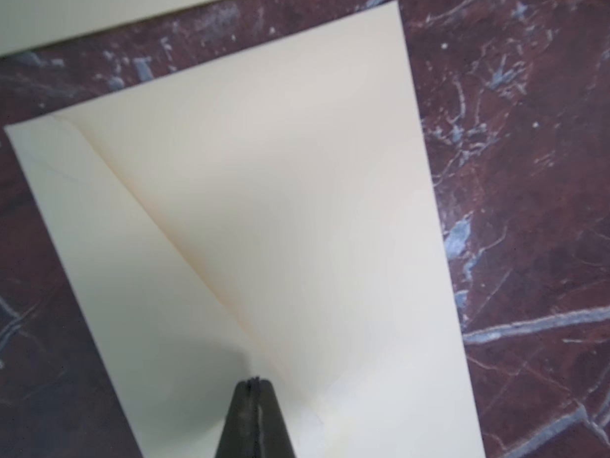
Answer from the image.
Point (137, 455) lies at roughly 11 centimeters from the camera.
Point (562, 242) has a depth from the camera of 13 centimeters.
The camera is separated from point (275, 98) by 9 centimeters.
